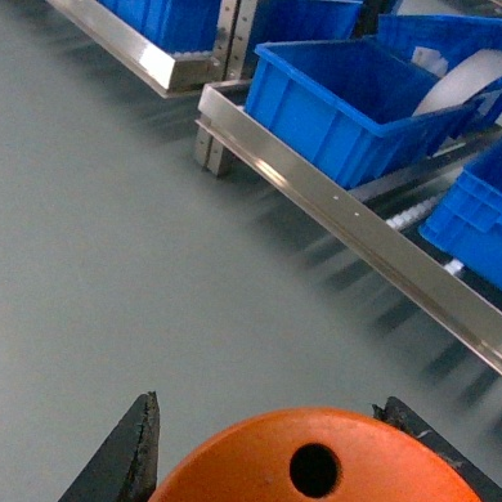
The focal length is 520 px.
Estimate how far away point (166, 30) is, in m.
1.365
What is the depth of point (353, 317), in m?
1.367
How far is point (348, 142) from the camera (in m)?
1.053
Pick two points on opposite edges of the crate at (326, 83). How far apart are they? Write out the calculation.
Real size ≈ 47.1 cm
Opposite edges: (273, 43), (422, 157)
Size in the image = √((422 − 273)² + (157 − 43)²) = 188 px
